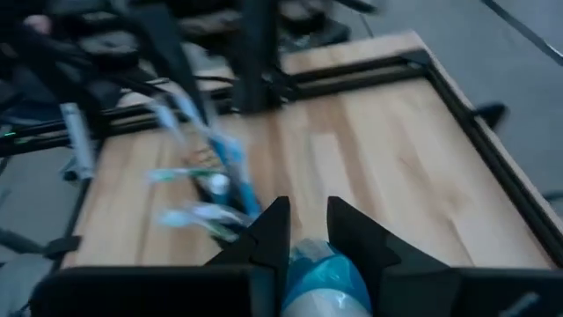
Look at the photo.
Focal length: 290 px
What is the depth value of the white cap @ [325, 305]? Reply in plain English.
It's about 0.06m away.

Could you estimate how far pixel [12, 237] is from the camera? Reply in plain English.
It's roughly 0.84m from the lens.

Ranking pixel [506, 265] and pixel [528, 49] by distance from the camera, which comes out farther? Reply in plain English.
Pixel [528, 49] is the more distant one.

Do you think pixel [513, 194] or pixel [322, 30] is closer to the camera? Reply in plain English.
It looks like pixel [322, 30] is nearer.

